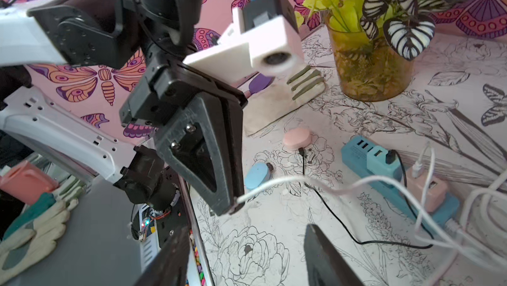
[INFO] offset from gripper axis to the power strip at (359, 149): Right 19.5 centimetres and down 12.4 centimetres
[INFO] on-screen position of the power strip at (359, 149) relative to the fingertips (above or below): Above
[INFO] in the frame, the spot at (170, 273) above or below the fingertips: Below
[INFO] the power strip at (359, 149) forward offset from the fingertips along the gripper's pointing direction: 24.7 centimetres
